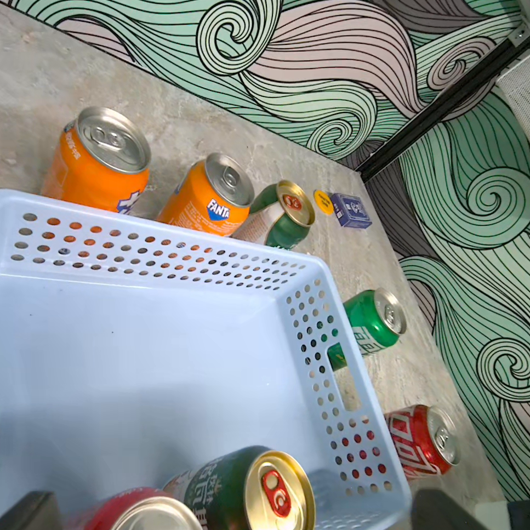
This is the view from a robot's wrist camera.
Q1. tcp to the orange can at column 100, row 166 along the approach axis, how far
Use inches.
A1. About 7.8 inches, forward only.

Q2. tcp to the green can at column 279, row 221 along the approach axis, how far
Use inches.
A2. About 11.8 inches, forward only.

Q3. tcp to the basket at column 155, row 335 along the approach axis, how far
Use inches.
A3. About 9.0 inches, forward only.

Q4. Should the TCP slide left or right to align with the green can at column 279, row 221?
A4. Right!

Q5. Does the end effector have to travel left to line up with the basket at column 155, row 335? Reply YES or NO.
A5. YES

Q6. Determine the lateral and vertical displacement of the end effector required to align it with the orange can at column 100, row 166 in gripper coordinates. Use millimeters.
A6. It's 91 millimeters to the left and 51 millimeters up in the gripper's frame.

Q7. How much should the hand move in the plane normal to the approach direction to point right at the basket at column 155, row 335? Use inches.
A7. The sideways and vertical offset from the gripper's axis to the basket at column 155, row 335 is 2.9 inches to the left and 3.7 inches down.

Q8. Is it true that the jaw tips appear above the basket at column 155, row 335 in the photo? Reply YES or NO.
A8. NO.

